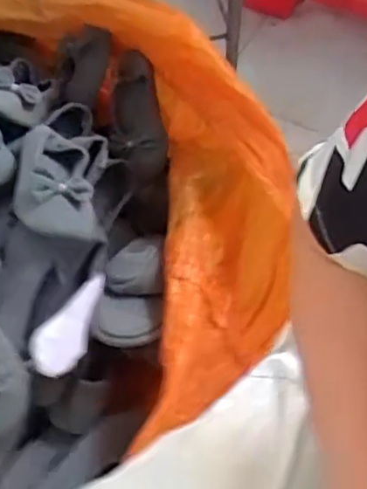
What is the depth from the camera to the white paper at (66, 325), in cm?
82.1
